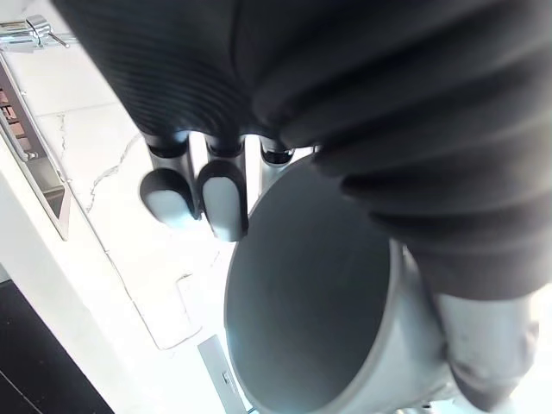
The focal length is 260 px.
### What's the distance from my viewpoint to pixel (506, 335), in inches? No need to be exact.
Estimated at 3 in.

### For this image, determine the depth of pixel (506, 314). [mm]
I'd estimate 68 mm.

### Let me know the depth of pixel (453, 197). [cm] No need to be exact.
Maybe 5 cm.

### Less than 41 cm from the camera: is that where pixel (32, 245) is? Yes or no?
yes

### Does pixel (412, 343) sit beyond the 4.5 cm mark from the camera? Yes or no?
yes

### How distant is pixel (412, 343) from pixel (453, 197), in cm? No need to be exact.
That's roughly 5 cm.

